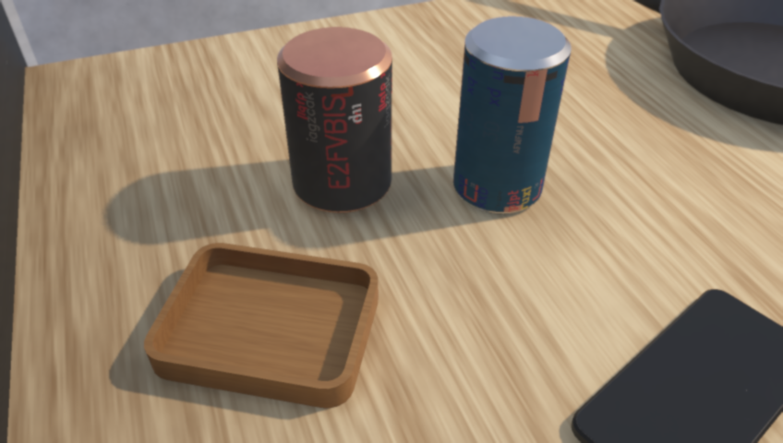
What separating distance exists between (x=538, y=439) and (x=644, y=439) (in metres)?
0.052

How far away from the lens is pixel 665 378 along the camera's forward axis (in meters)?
0.366

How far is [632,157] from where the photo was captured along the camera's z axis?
52.7 centimetres

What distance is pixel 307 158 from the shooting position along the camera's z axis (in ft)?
1.463

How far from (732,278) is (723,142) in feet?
0.515

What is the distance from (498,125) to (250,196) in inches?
7.43

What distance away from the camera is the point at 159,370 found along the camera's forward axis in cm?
36.9

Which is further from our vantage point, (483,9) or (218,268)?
(483,9)

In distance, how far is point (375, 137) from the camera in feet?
1.447

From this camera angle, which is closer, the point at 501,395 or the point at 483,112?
the point at 501,395

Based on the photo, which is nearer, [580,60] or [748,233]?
[748,233]

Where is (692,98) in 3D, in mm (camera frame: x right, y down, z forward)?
(267, -109, 591)

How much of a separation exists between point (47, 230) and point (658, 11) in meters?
0.576

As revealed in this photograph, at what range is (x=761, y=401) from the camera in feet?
1.167

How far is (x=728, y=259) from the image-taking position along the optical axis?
444 millimetres

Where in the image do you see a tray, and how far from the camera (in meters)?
(266, 325), 0.399 meters

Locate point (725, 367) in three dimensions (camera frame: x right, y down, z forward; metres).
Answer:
(0.186, 0.081, 0.371)

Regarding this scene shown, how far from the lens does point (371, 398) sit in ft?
1.199
